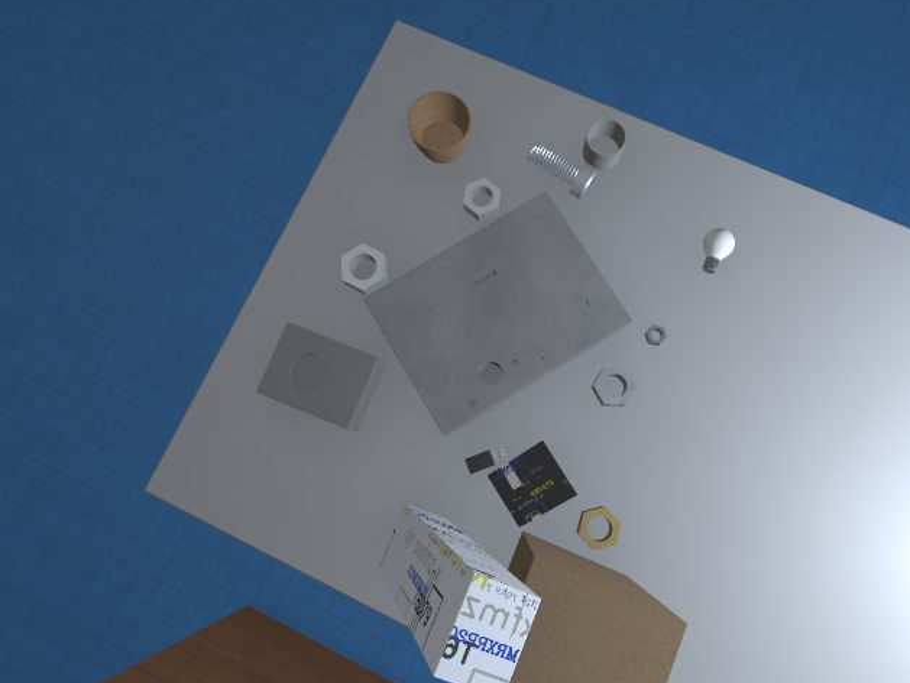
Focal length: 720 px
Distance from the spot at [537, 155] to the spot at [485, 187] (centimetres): 5.5
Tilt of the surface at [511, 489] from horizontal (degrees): 34
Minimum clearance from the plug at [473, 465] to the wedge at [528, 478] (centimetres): 0.4
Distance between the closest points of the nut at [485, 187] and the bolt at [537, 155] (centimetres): 3.8
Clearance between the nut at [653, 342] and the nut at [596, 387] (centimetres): 3.4
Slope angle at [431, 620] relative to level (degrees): 72
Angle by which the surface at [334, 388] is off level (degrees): 0
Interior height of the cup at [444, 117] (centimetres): 4.0
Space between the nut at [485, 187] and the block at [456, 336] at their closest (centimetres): 1.1
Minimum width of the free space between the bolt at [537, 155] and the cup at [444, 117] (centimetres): 5.7
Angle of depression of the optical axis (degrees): 79
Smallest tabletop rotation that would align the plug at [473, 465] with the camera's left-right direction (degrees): 21
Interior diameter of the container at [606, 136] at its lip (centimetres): 3.3
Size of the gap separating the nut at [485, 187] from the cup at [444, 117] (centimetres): 2.9
